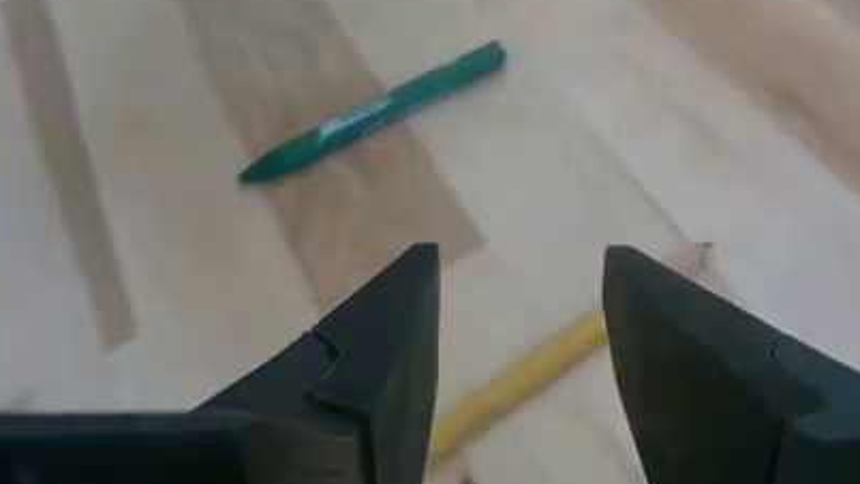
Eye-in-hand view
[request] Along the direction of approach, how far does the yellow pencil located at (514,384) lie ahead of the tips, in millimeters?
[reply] Approx. 35 mm.
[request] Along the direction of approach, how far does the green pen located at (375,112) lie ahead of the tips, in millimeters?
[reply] Approx. 103 mm.
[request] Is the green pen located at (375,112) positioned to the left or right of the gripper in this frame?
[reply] Left.
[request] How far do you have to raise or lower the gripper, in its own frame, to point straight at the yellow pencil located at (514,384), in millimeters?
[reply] Down: 49 mm.
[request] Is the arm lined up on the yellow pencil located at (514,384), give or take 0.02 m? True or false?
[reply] False.
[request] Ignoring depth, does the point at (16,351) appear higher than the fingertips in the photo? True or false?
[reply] False.
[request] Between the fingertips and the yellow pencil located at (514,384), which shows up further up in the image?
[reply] The fingertips.
